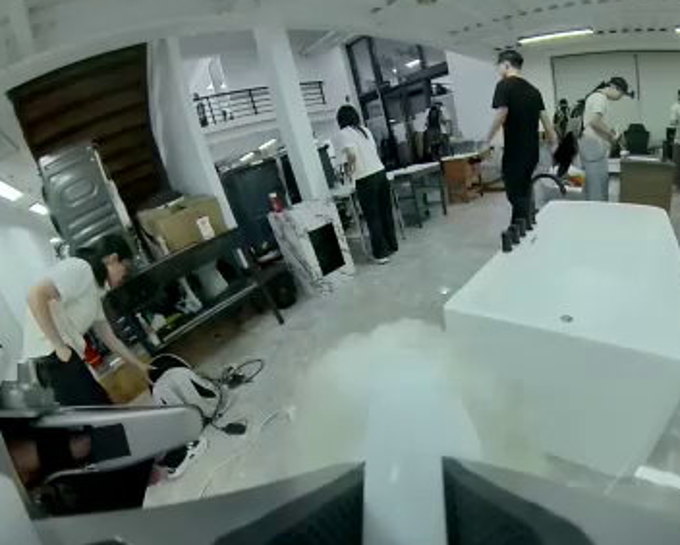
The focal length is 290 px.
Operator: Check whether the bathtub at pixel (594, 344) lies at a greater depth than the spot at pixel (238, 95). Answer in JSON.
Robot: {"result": false}
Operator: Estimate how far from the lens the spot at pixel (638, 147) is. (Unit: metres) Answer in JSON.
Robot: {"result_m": 3.590}
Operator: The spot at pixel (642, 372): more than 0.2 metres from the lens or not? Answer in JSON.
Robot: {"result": true}
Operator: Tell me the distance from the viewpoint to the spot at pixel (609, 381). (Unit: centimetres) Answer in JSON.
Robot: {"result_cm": 50.9}
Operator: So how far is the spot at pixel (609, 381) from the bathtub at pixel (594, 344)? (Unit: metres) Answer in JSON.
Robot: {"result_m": 0.125}
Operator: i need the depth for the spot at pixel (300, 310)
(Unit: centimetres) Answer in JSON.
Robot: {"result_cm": 259.2}
